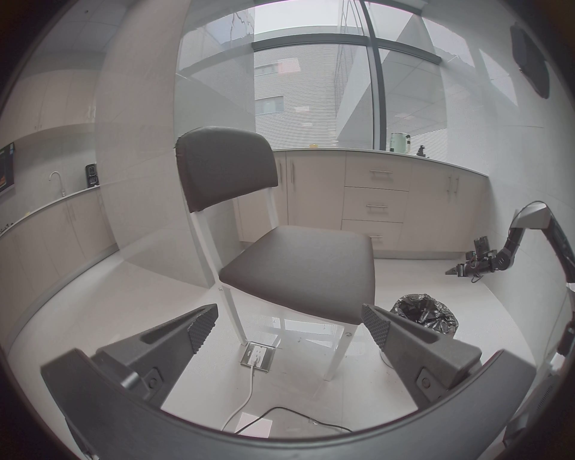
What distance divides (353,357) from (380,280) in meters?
0.572

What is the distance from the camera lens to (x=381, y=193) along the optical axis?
89.3 cm

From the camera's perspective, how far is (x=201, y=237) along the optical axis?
33.0 cm

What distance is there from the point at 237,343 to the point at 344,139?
5.296 ft

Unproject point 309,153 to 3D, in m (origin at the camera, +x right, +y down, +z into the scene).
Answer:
(0.141, -0.476, 0.889)

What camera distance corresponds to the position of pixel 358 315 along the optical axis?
24.8 cm

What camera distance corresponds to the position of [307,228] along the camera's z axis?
61.2 cm

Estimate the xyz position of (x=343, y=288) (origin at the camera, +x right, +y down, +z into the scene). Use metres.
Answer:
(0.117, 0.119, 0.297)

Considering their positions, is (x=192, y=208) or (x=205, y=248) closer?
(x=192, y=208)

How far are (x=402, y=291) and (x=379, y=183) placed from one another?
2.290 feet

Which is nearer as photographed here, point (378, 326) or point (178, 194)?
point (378, 326)

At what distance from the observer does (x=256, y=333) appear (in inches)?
24.52

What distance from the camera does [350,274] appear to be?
33.3 cm

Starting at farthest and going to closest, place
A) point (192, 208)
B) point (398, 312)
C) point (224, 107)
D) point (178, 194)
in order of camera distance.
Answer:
point (224, 107)
point (178, 194)
point (398, 312)
point (192, 208)

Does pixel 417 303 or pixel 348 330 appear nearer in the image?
pixel 348 330

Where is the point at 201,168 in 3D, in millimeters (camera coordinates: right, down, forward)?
(-183, -134, 294)

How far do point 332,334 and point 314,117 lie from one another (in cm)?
161.7

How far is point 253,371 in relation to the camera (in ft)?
1.498

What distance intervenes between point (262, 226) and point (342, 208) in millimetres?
587

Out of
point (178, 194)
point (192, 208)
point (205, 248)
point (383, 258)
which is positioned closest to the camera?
point (192, 208)

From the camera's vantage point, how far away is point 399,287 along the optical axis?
2.720 ft

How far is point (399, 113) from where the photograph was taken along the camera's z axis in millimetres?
931

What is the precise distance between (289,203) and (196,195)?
2.593 ft
